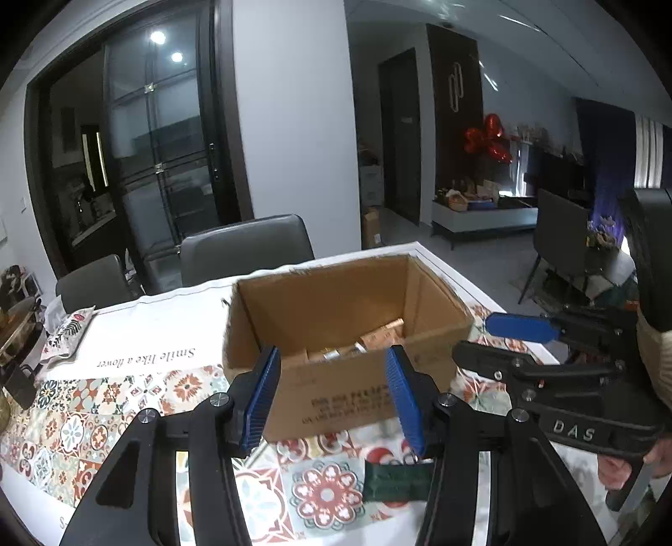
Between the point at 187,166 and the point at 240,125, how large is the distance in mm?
378

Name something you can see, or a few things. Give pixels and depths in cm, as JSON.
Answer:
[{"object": "tablecloth", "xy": [147, 336], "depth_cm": 44.8}]

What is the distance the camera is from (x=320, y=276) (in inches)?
12.58

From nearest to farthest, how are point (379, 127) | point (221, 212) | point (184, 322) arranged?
point (184, 322)
point (221, 212)
point (379, 127)

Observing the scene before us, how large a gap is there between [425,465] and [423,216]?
109.83 inches

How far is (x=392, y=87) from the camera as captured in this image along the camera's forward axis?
8.102 feet

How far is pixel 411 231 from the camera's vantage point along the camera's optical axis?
267.0 centimetres

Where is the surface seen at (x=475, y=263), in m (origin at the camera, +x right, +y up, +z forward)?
(1.247, 0.190, 2.007)

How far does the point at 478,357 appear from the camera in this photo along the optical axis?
0.413 ft

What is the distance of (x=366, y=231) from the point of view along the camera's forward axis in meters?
1.55

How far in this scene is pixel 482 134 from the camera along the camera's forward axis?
195.1 cm

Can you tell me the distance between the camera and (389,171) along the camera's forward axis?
10.553 feet

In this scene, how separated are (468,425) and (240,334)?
0.25m

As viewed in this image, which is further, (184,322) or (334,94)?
(334,94)

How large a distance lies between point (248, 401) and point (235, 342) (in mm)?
175

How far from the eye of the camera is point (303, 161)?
121.6cm

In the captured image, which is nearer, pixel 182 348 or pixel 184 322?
pixel 182 348

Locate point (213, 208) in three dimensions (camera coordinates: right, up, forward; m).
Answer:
(-0.678, 0.436, 1.311)
